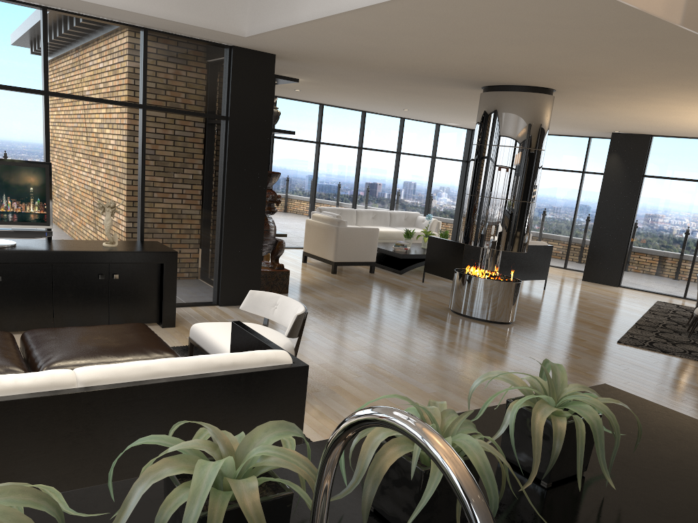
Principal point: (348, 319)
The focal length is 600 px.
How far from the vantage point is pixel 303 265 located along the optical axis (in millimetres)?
9925

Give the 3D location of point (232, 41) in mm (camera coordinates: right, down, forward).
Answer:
(-1142, -2717, 5877)

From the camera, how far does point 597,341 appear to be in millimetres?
7011

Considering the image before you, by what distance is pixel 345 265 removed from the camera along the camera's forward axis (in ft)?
31.3

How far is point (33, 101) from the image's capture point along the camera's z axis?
5.36 meters

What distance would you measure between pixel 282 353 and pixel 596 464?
1.73 m

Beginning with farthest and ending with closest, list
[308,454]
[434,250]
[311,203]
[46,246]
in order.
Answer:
1. [311,203]
2. [434,250]
3. [46,246]
4. [308,454]

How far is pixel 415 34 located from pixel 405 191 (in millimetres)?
8258

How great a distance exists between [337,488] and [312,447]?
180 millimetres

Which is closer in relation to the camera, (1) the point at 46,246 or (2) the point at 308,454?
(2) the point at 308,454

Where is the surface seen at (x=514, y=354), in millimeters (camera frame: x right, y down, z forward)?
(1683, 360, 6126)

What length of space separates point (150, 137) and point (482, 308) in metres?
4.20

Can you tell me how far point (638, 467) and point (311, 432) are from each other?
8.68 feet

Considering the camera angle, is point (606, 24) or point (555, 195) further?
point (555, 195)

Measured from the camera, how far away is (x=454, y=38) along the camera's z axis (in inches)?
187

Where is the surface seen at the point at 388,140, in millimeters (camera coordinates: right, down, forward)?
(820, -3675, 12378)

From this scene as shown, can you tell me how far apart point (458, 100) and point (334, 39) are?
382cm

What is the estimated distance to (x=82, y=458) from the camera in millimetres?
2379

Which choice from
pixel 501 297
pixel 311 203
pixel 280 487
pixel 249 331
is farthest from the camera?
pixel 311 203

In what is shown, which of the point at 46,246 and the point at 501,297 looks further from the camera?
the point at 501,297

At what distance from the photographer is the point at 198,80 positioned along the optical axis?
6094mm

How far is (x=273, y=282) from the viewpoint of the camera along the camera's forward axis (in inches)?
300

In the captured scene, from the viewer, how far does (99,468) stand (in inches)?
95.6
